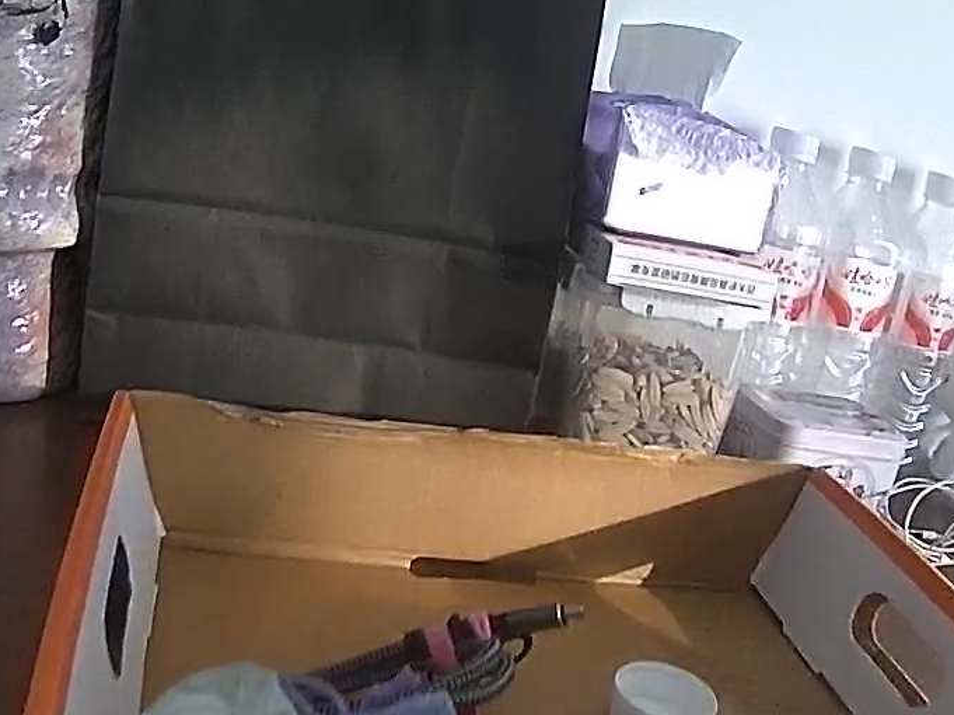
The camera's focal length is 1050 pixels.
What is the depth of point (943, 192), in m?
0.607
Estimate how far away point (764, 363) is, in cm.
63.9
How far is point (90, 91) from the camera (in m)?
0.533
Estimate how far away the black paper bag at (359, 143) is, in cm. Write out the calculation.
Physical span ≈ 24.9 cm
Edges: (110, 108), (575, 175)
Span in pixels = sqrt((575 - 110)^2 + (175 - 108)^2) = 470 px
Distance = focal length * physical span / span in pixels = 1050 * 24.9 / 470 = 55.6 cm
